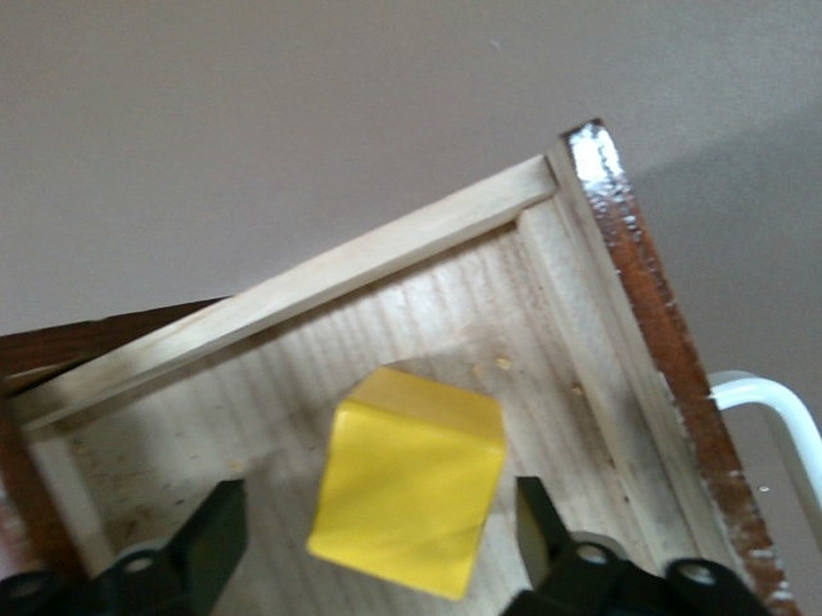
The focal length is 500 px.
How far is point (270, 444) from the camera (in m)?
0.18
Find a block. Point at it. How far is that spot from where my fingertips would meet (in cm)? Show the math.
Where the fingertips would meet: pixel (381, 490), depth ≈ 16.4 cm
Block: pixel (410, 480), depth ≈ 13.6 cm
Forward = object depth − fingertip depth = 13.6 − 16.4 = -2.8 cm
Right of the fingertips ≈ 1.0 cm
Down from the fingertips ≈ -1.3 cm
Total distance = √(forward² + right² + down²) = √((-2.8)² + 1.0² + (-1.3)²) = 3.2 cm
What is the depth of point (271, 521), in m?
0.19
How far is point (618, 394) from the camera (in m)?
0.14
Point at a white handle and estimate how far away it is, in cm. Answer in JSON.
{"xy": [772, 399], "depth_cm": 14.1}
